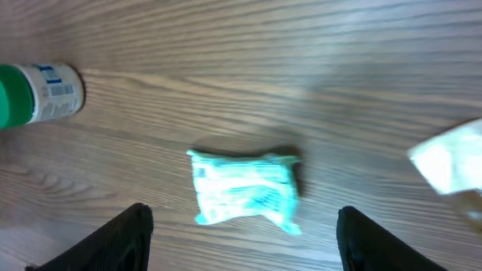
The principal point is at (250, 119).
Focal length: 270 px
1. With the camera at the origin and axes x right, y down, z forward, what are the coordinates of the small bottle in cm?
(-22.7, -2.9, 28.2)
